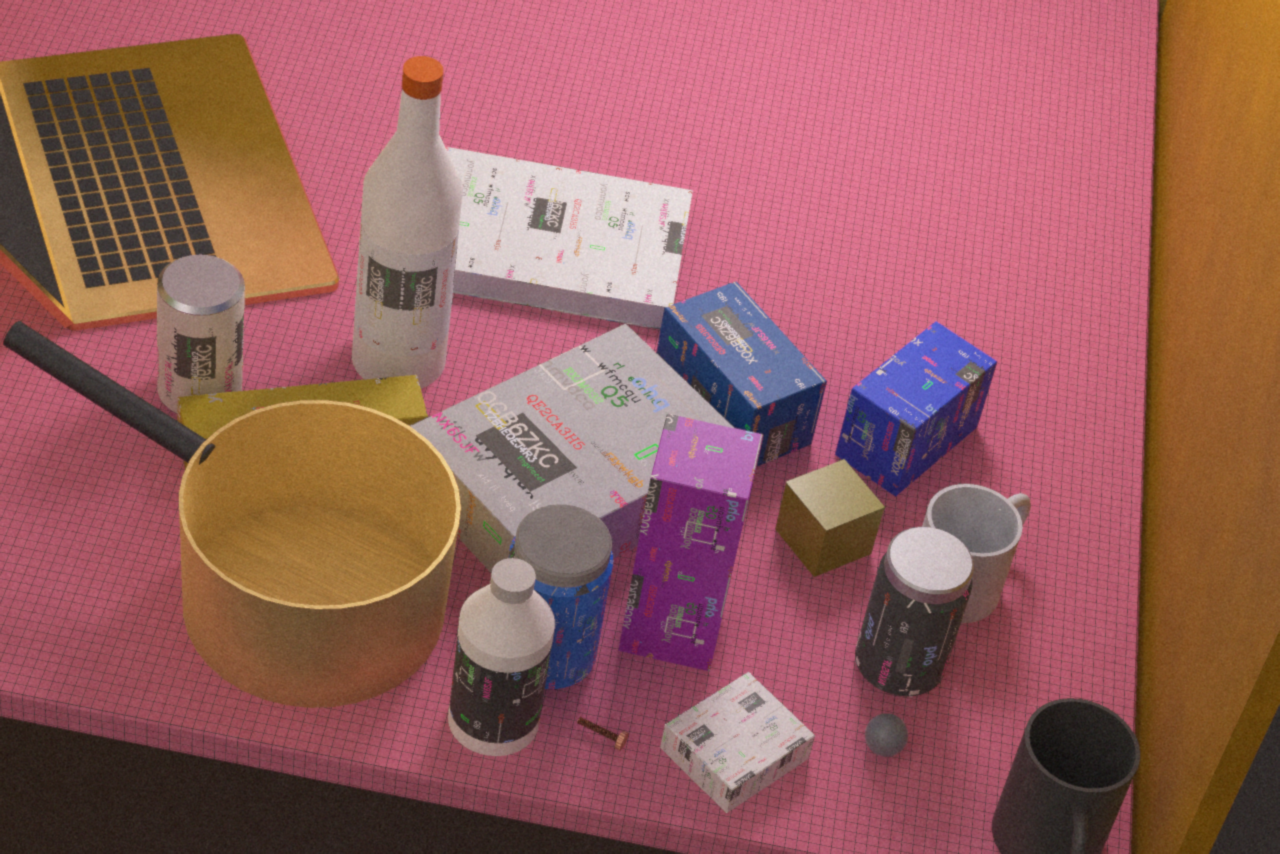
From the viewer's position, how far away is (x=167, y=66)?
2.42m

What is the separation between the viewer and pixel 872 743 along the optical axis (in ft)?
6.52

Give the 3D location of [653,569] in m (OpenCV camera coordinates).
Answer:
(0.010, 0.103, 1.970)

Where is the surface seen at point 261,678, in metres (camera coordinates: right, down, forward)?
(-0.270, 0.179, 1.953)

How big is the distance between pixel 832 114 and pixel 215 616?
857mm

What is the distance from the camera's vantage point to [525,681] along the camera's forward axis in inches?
75.04

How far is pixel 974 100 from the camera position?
8.365 ft

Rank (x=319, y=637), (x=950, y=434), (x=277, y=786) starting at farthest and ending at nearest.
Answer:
(x=277, y=786), (x=950, y=434), (x=319, y=637)

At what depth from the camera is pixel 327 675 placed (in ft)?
6.38

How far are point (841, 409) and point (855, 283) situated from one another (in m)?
0.15

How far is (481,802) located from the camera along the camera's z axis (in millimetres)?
1951

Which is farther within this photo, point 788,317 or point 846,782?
point 788,317

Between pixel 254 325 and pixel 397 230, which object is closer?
pixel 397 230

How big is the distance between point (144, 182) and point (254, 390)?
28.6 centimetres

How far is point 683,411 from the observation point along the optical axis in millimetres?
2136

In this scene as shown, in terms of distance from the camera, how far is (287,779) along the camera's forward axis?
307.6 centimetres

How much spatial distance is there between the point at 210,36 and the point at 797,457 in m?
0.68

